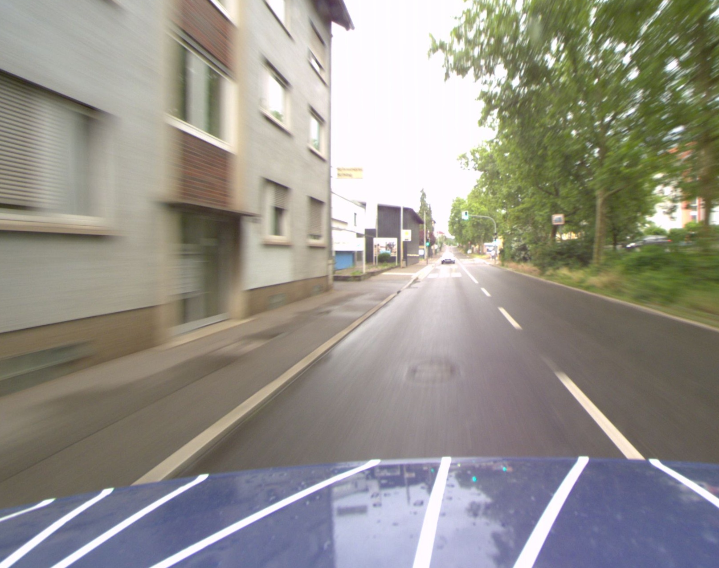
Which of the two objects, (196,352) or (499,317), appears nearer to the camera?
(196,352)

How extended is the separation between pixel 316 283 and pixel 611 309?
9208 mm

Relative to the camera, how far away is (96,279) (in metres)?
6.04

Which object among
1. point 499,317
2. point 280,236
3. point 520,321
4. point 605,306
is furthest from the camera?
point 280,236

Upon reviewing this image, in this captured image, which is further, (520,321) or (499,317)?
(499,317)

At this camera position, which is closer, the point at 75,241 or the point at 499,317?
the point at 75,241

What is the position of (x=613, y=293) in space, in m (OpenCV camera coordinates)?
(7.81, 0.35, 11.15)

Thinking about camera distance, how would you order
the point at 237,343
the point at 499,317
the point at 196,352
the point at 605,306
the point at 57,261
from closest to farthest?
1. the point at 57,261
2. the point at 196,352
3. the point at 237,343
4. the point at 499,317
5. the point at 605,306

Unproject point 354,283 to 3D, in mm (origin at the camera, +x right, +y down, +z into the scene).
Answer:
(-7, -56, 20573)

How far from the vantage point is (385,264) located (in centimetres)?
3316

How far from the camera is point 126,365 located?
6601 mm

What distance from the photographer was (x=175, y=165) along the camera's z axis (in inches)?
298

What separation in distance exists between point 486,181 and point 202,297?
119 feet

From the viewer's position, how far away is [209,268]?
9.33 m

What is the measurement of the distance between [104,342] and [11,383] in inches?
42.7

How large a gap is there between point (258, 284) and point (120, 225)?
4089 mm

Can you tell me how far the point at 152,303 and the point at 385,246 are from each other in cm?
2979

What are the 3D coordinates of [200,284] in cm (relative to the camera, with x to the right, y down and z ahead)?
(-298, -4, 891)

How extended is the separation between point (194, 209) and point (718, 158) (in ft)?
44.8

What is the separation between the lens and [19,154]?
202 inches

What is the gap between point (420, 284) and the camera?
796 inches

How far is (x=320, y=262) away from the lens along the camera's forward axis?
48.0 feet

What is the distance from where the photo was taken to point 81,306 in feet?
19.2
